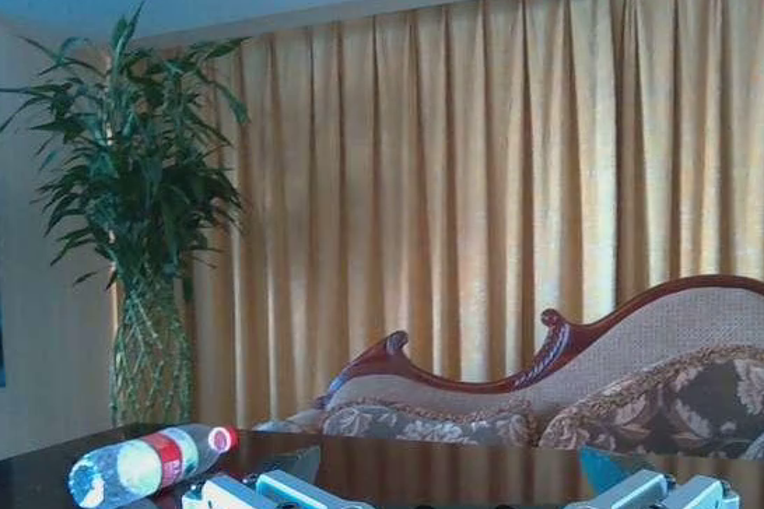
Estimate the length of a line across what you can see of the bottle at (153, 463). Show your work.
Real size ~ 5.7 cm
Endpoints: (143, 437), (162, 487)
Size in pixels = sqrt((162 - 143)**2 + (487 - 437)**2) = 53 px
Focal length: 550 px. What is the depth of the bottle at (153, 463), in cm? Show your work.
Distance = focal length * real size / size in pixels = 550 * 5.7 / 53 = 59.2 cm
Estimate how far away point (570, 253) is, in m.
2.39
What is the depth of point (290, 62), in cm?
269.9
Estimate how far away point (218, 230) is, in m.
2.85
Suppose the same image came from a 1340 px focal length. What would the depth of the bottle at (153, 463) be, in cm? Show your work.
Distance = focal length * real size / size in pixels = 1340 * 5.7 / 53 = 144.1 cm
